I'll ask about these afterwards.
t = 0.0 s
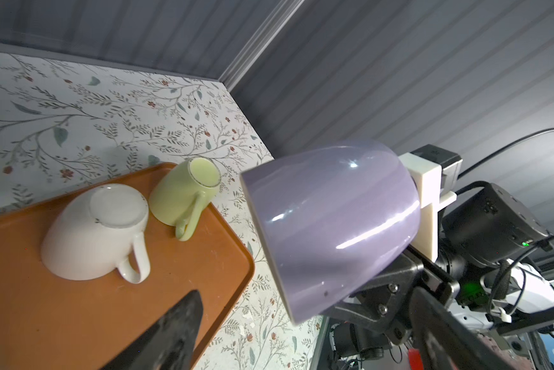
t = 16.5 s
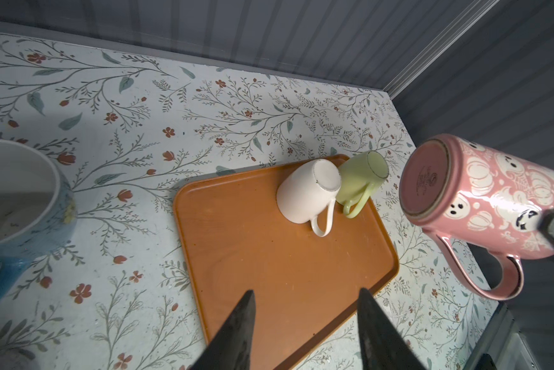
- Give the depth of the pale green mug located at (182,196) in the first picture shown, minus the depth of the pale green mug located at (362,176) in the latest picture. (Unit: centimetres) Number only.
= -6.0
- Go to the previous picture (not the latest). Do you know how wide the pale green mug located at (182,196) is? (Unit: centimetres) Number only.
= 8.1
